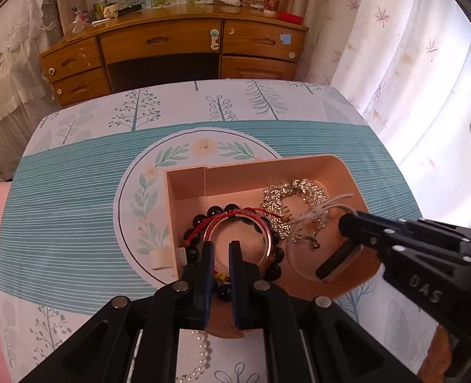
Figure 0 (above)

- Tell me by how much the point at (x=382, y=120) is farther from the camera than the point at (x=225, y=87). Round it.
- 3 inches
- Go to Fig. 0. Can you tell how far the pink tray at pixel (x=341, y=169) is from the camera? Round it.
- 8 inches
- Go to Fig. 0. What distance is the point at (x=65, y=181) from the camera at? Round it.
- 7 inches
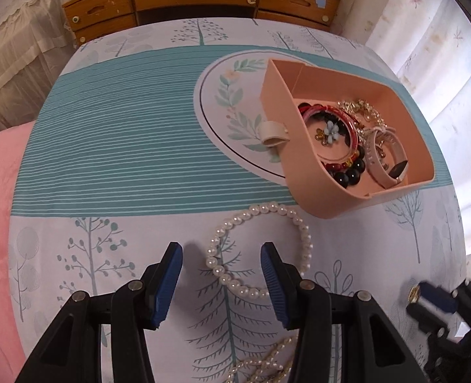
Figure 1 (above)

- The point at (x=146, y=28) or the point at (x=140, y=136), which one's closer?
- the point at (x=140, y=136)
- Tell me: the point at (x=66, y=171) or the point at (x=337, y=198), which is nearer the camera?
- the point at (x=337, y=198)
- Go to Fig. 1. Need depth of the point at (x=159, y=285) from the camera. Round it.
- 3 inches
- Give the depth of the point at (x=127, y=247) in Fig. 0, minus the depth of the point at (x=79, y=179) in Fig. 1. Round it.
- 1 inch
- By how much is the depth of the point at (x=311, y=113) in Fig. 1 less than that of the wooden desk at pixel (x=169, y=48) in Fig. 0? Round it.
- 17 inches
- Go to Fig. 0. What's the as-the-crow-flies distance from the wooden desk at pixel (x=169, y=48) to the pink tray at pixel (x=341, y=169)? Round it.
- 30 inches
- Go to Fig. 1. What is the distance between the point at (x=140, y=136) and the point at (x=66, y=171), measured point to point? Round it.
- 3 inches
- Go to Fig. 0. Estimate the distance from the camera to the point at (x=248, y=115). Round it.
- 11 inches
